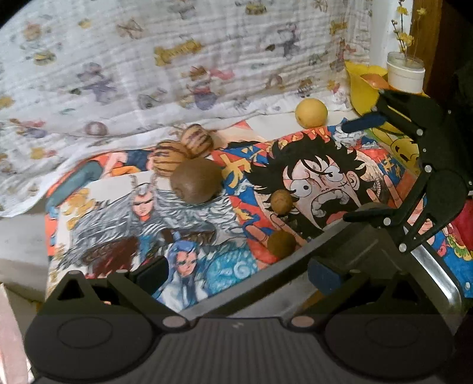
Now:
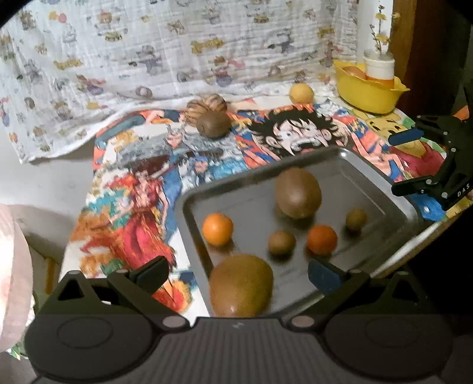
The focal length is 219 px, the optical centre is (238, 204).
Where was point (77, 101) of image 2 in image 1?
[19, 150]
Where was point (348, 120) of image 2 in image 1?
[377, 154]
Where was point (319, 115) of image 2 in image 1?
[338, 146]
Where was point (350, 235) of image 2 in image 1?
hidden
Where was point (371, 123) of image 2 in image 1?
[397, 150]
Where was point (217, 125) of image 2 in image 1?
[202, 186]
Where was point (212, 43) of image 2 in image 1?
[185, 48]
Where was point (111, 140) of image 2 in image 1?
[62, 207]
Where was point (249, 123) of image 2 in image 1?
[247, 169]
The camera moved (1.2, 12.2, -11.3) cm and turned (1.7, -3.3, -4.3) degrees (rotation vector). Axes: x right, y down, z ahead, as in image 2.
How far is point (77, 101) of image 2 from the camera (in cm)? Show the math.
Same point in image 1: (19, 150)
Lens distortion: too large to triangulate
Depth by eye ≈ 35.9 cm
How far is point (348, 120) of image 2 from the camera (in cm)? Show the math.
Same point in image 1: (377, 154)
Lens distortion: too large to triangulate
Depth by eye ≈ 38.8 cm
